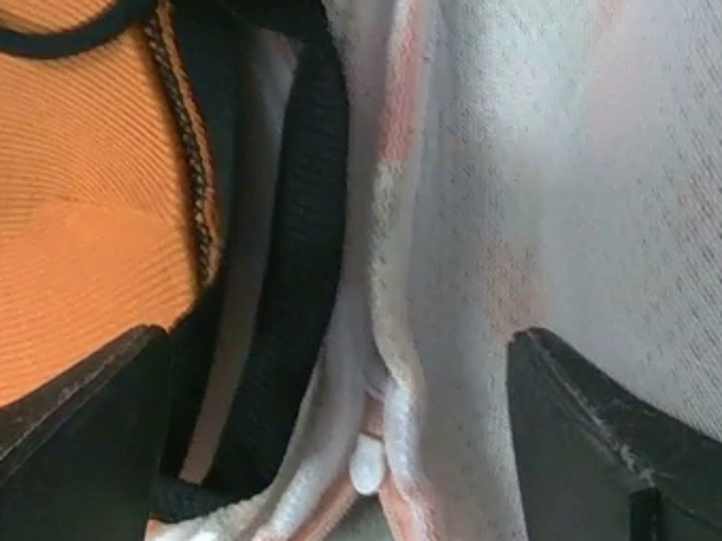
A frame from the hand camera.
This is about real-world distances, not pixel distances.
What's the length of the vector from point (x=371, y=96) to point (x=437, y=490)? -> About 2.6 in apart.
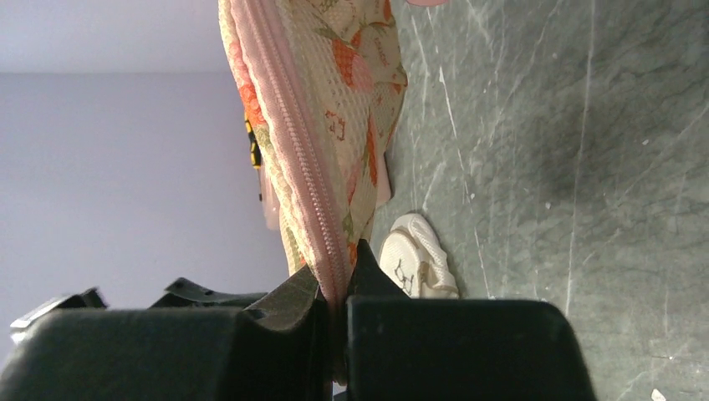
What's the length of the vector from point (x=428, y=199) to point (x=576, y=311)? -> About 10.2 in apart.
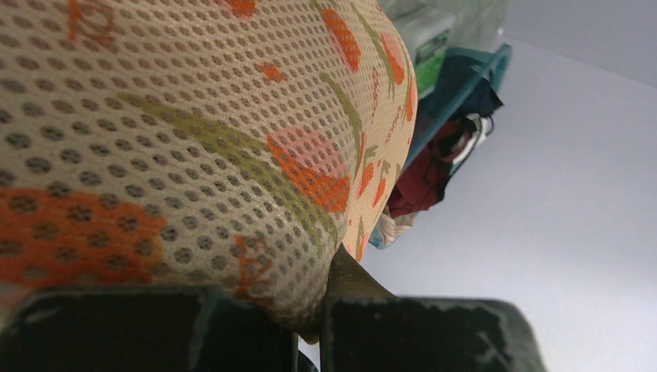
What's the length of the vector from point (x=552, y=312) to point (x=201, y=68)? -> About 28.6 in apart.
